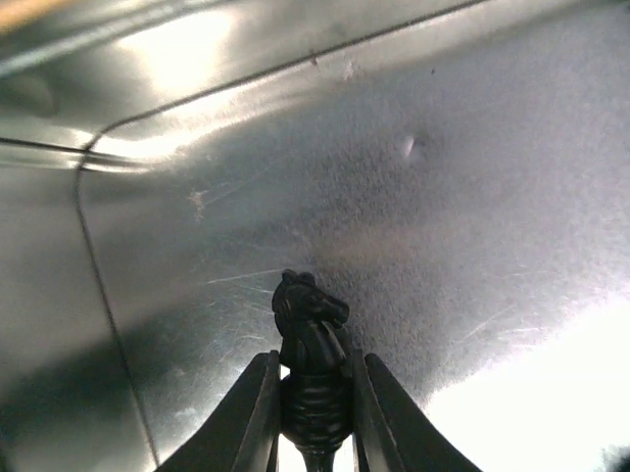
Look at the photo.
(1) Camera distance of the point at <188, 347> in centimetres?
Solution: 11.0
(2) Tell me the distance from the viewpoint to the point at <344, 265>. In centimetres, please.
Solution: 10.2
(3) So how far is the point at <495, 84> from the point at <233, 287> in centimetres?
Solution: 8.2
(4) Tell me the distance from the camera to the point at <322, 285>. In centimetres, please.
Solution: 10.3
